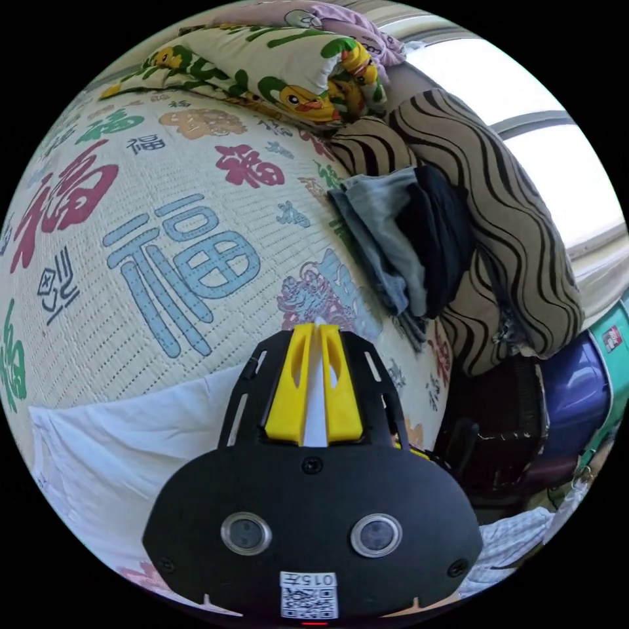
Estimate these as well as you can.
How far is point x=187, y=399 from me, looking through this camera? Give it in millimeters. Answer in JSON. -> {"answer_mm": 95}
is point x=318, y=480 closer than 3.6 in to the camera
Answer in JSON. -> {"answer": true}
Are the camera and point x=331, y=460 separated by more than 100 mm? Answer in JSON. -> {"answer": false}
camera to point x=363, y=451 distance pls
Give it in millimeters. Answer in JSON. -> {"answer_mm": 49}
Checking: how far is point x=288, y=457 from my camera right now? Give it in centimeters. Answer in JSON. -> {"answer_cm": 4.8}
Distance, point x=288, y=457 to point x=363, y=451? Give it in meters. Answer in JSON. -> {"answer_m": 0.024}
